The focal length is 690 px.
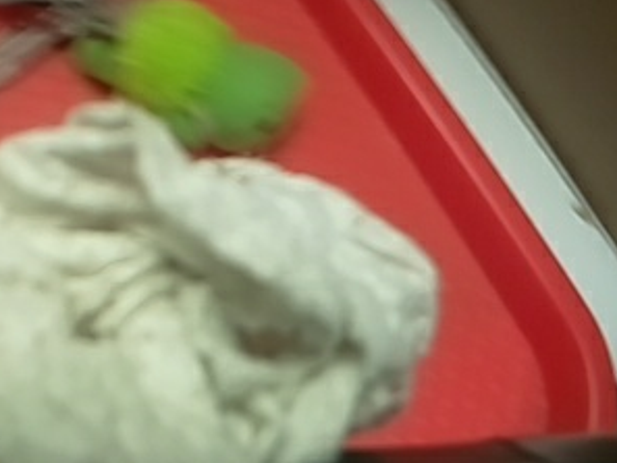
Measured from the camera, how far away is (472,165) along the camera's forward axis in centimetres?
24.8

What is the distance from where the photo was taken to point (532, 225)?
24.7cm

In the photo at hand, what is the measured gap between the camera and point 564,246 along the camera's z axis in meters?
0.271

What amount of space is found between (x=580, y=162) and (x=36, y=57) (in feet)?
0.666

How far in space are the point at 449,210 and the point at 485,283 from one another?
0.029m

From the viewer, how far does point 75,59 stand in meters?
0.233

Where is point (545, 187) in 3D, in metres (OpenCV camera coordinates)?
(0.089, -0.016, 0.276)

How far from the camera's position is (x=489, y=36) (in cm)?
28.2

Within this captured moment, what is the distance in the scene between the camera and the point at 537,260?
24.3 centimetres

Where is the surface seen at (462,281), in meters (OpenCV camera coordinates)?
(0.054, 0.018, 0.251)

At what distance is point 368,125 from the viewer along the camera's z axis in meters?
0.261

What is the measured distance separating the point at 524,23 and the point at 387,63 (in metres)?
0.054

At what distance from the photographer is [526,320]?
24.8 cm

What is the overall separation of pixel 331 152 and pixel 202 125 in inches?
2.13

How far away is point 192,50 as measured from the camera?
0.215 meters

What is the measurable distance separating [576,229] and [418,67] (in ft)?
0.285

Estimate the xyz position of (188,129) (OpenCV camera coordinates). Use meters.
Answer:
(-0.038, -0.033, 0.220)
